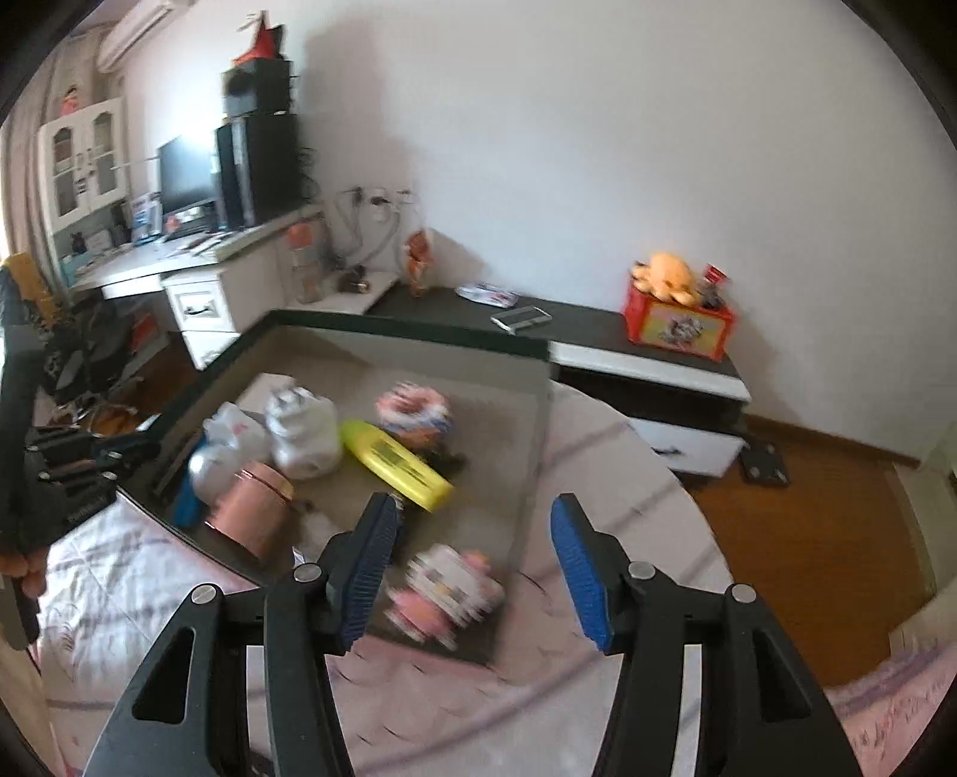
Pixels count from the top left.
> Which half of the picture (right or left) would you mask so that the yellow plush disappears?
right
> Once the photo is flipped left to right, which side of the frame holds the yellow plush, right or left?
left
